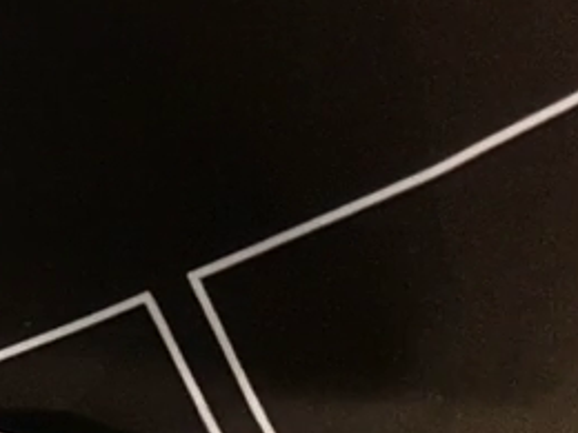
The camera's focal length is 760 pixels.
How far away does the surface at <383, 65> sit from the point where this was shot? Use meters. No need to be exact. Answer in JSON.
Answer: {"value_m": 0.11}
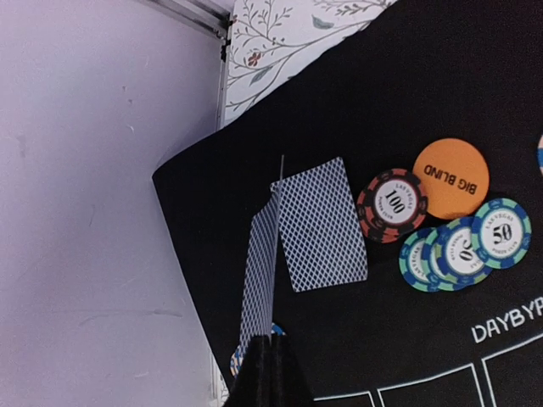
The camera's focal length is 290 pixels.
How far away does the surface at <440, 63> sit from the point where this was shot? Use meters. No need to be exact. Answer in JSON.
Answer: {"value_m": 0.15}
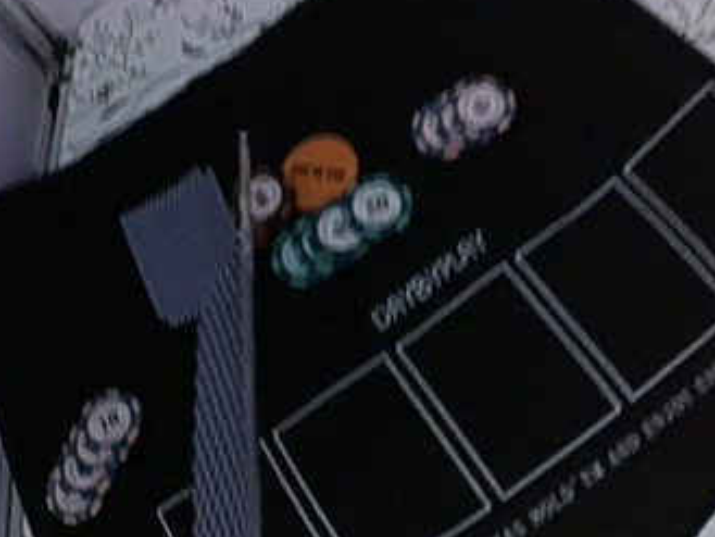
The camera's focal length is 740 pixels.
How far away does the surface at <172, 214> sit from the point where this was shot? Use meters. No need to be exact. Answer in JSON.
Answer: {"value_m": 0.44}
